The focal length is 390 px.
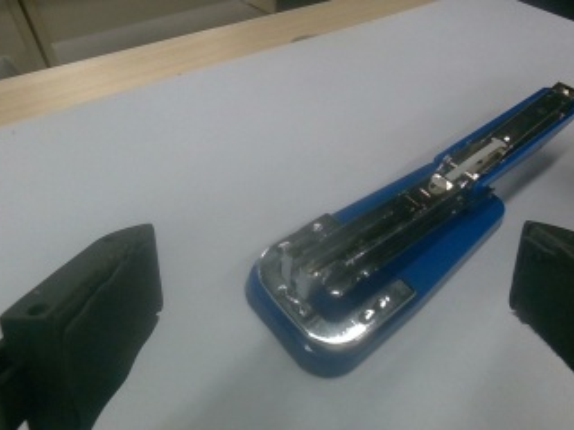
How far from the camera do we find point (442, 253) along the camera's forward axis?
0.565 ft

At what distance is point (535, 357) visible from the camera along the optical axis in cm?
15.1

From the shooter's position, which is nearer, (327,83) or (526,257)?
(526,257)

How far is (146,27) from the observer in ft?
4.42

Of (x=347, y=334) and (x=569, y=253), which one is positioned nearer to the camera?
(x=569, y=253)

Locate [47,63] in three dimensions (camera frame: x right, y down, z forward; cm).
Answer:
(-74.3, -47.2, 121.1)

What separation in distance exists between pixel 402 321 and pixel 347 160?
4.14 inches

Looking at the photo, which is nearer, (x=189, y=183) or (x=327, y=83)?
(x=189, y=183)

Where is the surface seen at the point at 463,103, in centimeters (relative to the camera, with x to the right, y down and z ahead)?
(12.8, -8.1, 27.8)

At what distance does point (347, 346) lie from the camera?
138mm

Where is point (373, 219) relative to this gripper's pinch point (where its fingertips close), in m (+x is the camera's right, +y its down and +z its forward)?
(0.022, -0.005, 0.042)

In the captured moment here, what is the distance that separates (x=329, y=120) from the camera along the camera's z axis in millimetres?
254

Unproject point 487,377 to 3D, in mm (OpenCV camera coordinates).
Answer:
(76, 62, 145)

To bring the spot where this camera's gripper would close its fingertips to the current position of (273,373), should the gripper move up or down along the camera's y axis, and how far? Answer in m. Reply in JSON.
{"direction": "down", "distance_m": 0.052}

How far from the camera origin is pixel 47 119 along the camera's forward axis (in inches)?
9.36

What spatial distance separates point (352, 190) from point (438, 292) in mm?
70

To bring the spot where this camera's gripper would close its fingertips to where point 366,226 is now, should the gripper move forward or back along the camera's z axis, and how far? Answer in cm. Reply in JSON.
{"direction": "forward", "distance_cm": 3.9}

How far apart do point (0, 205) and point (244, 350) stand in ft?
0.47

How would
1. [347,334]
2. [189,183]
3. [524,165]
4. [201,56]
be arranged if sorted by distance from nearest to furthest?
[347,334], [189,183], [524,165], [201,56]

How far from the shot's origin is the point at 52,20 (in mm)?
1159

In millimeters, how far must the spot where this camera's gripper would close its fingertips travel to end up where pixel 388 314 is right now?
53

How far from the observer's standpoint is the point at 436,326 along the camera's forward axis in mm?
159

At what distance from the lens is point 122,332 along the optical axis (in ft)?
0.24

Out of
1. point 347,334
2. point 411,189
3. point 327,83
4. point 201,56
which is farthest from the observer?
point 201,56

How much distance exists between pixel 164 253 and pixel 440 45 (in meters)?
0.30

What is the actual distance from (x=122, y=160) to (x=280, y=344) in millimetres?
137

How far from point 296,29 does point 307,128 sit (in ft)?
0.66
